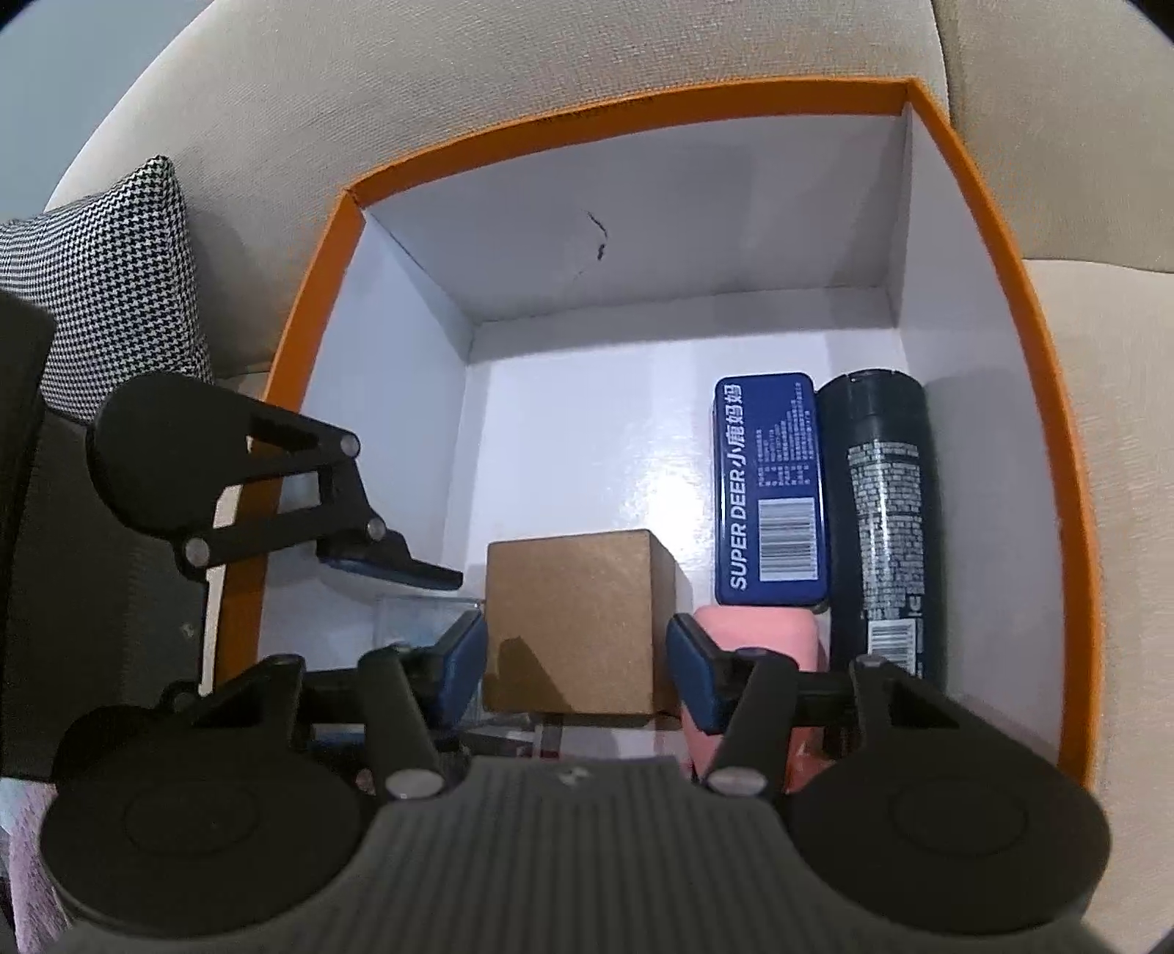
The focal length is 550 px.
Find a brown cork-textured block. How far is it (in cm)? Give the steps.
Location: (577, 610)
Endpoints: (580, 536), (580, 714)
Span in pixels = 714 − 536 = 178 px
True span ≈ 5.9 cm
Depth = focal length × true span / span in pixels = 550 × 5.9 / 178 = 18.2 cm
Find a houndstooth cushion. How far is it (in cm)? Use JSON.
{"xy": [144, 296], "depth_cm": 27.1}
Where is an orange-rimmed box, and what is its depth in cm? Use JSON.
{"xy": [523, 306], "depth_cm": 26.3}
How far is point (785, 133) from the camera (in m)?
0.16
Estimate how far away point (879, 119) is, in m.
0.15
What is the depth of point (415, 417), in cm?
24.2
